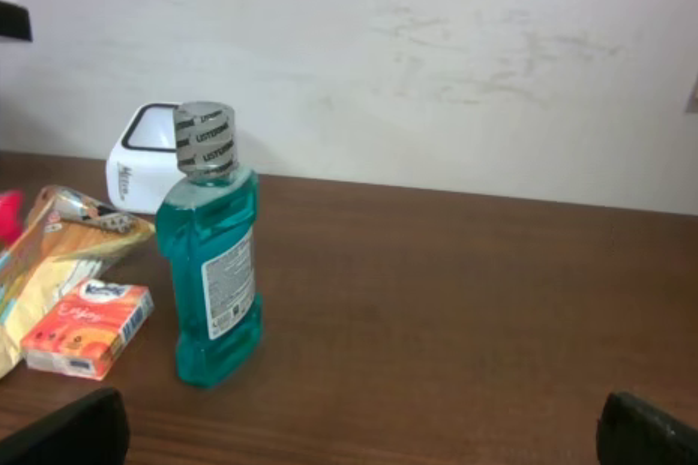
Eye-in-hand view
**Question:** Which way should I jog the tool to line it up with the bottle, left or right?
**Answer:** left

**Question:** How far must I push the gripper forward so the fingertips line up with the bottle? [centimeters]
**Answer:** 17.3

